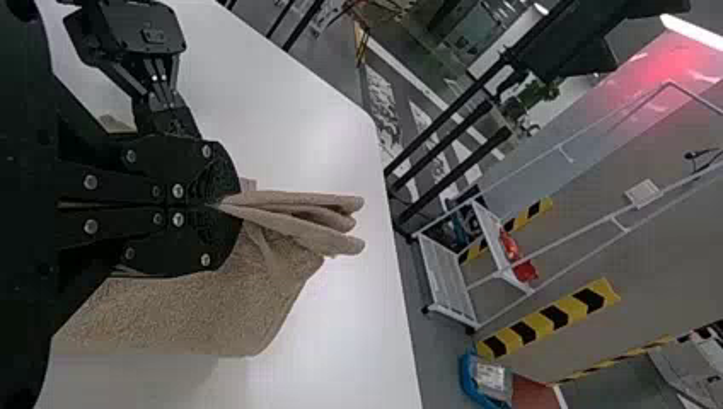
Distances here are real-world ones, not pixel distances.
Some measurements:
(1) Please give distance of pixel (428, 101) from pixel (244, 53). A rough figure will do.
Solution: 4.81 metres
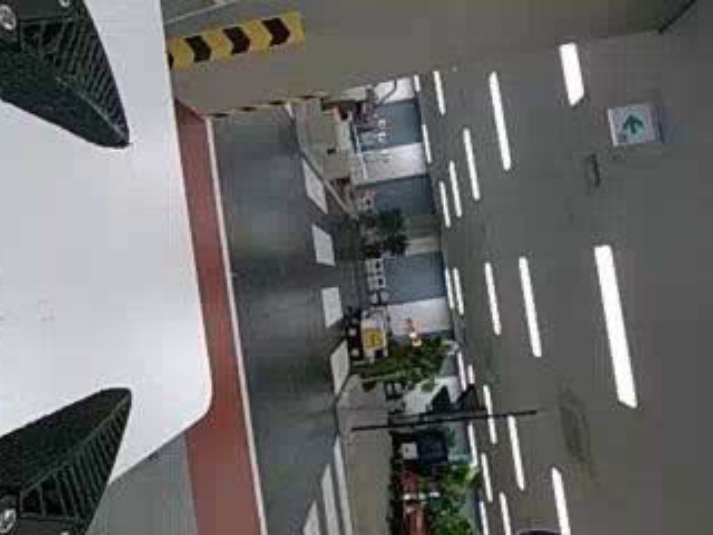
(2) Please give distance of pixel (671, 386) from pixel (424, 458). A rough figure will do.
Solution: 7.68 metres
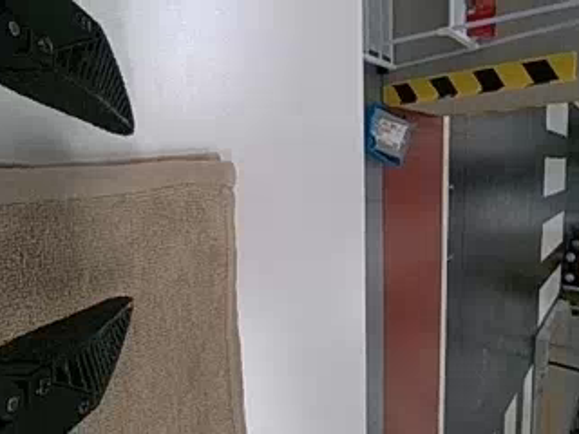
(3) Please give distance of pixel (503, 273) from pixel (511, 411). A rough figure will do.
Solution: 1.82 metres
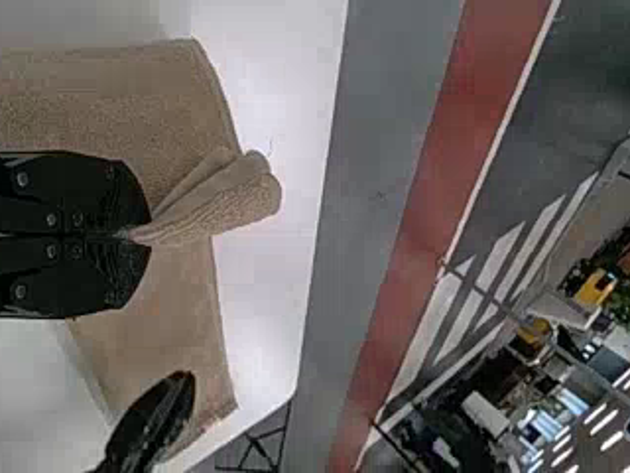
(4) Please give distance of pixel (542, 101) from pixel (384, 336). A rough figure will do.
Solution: 2.22 metres
